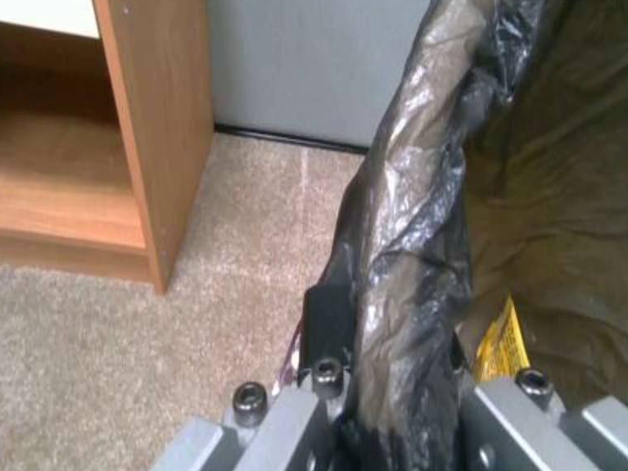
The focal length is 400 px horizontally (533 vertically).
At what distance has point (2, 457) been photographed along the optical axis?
449mm

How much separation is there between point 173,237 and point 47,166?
0.20m

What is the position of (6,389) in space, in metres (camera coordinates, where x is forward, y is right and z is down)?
(0.489, -0.365, 0.138)

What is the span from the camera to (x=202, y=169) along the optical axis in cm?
71.9

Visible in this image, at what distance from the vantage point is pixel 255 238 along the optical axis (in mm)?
663

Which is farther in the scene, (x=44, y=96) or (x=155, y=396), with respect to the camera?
(x=44, y=96)

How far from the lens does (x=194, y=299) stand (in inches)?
23.11

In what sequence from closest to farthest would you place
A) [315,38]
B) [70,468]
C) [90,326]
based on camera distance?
[70,468], [90,326], [315,38]

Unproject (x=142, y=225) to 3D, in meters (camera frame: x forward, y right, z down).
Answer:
(0.509, -0.210, -0.008)

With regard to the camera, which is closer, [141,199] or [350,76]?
[141,199]

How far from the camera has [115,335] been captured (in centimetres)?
54.6

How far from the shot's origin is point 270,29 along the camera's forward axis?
68.0 centimetres

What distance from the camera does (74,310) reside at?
0.56 m

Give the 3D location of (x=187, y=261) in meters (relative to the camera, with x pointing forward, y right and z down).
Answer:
(0.622, -0.190, 0.030)

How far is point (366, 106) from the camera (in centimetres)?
74.8

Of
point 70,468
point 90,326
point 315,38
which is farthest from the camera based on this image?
point 315,38

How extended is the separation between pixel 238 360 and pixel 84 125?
0.39 m

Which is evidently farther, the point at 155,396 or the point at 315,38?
the point at 315,38

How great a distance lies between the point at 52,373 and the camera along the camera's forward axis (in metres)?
0.51

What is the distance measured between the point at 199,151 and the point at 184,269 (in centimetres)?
15.8

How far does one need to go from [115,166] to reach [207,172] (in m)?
0.15

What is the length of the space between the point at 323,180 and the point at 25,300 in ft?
1.56

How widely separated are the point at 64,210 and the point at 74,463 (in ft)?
0.82
